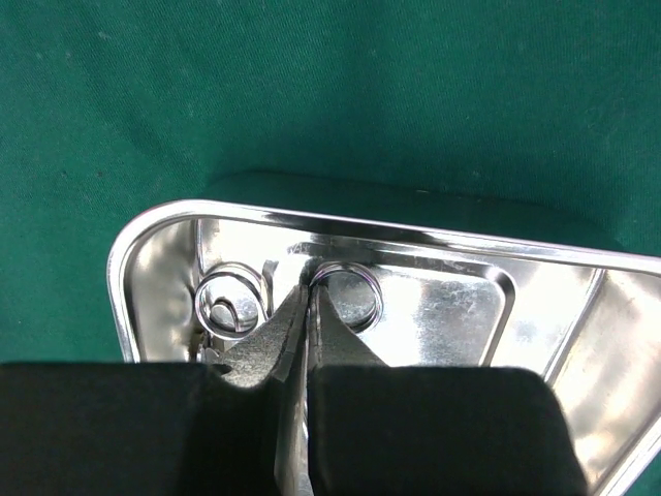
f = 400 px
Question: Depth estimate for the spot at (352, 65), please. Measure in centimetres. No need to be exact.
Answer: Approximately 11 centimetres.

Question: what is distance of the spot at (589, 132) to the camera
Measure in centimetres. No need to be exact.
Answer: Approximately 12 centimetres.

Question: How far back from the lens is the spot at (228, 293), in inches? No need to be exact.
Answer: Approximately 6 inches.

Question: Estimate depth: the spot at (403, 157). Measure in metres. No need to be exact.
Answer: Approximately 0.13 metres.

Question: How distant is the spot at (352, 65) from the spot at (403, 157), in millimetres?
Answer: Approximately 31 millimetres.

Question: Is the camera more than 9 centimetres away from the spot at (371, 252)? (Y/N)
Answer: Y.

